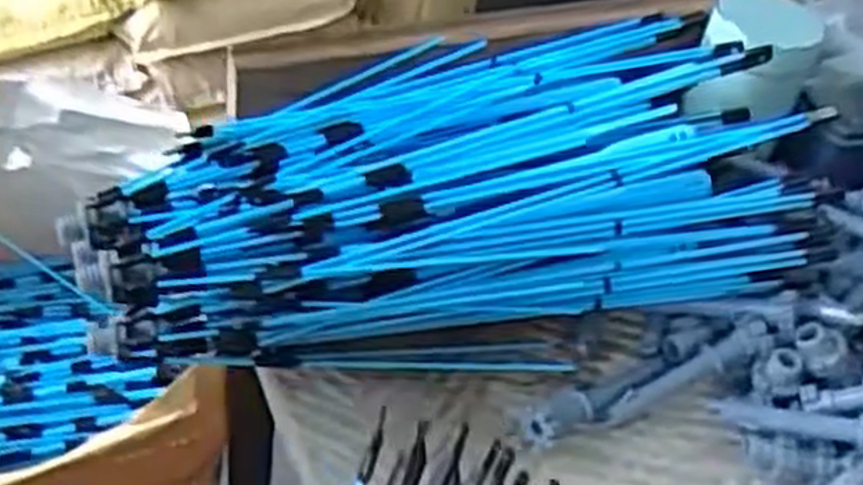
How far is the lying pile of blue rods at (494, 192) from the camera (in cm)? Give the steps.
Opposite edges: (78, 212), (830, 116)
Actual size ≈ 39.6 cm
Size in pixels = sqrt((830 - 78)^2 + (212 - 116)^2) = 758 px
Focal length ≈ 1010 px
Depth = focal length * actual size / size in pixels = 1010 * 39.6 / 758 = 52.8 cm
